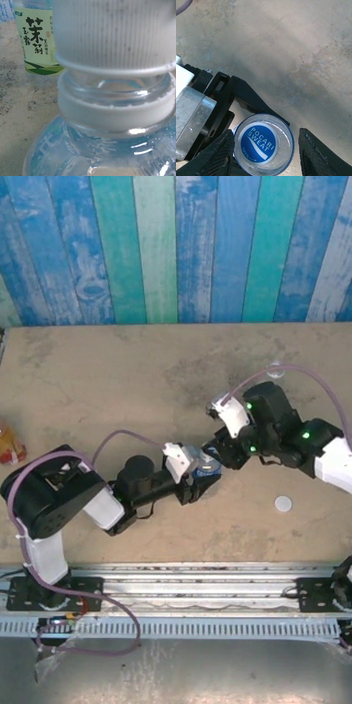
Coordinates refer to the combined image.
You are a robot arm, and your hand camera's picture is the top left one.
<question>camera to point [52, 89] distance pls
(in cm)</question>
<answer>30.5 cm</answer>
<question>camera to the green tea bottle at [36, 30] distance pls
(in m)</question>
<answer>0.247 m</answer>
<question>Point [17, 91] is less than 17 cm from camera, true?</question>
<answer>No</answer>
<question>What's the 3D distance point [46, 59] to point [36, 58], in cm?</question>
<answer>1.3 cm</answer>
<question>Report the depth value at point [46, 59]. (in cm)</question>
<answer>26.8 cm</answer>
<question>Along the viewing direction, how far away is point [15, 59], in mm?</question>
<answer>389 mm</answer>
